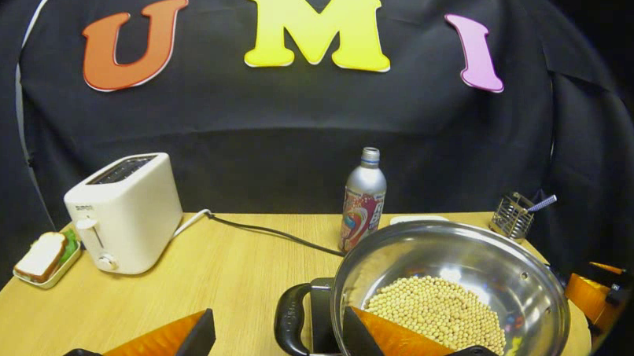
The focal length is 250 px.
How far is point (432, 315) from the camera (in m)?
0.21
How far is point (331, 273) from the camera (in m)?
0.35
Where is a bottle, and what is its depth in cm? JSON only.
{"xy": [363, 201], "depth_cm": 32.6}
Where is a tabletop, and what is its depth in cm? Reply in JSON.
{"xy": [223, 276], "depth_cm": 34.3}
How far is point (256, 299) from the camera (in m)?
0.30
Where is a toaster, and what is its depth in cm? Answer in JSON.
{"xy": [124, 213], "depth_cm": 28.6}
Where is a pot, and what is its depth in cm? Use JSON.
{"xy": [451, 291], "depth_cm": 22.8}
